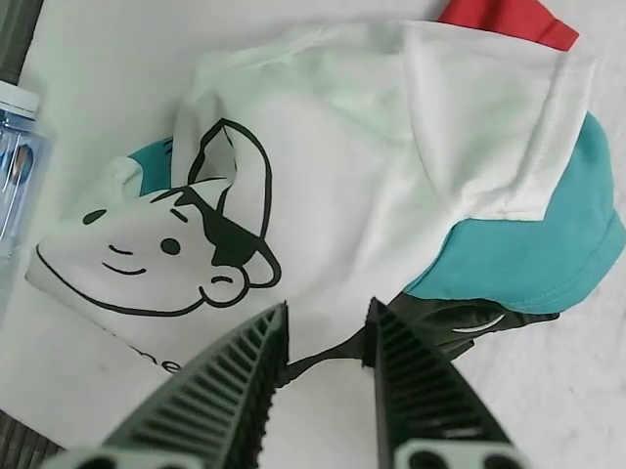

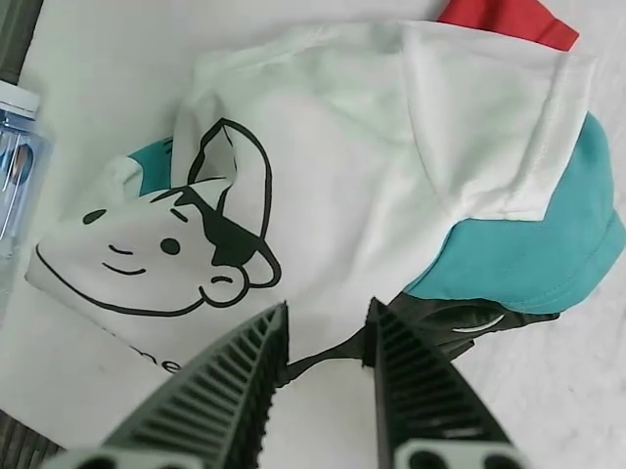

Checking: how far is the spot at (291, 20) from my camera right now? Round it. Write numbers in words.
thirty centimetres
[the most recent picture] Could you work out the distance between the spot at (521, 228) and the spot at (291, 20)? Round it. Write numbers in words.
twenty centimetres
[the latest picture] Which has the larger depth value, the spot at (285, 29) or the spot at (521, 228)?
the spot at (285, 29)
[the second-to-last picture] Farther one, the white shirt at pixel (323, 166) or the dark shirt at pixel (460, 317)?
the dark shirt
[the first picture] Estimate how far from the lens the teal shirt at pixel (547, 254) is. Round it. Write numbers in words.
twenty centimetres
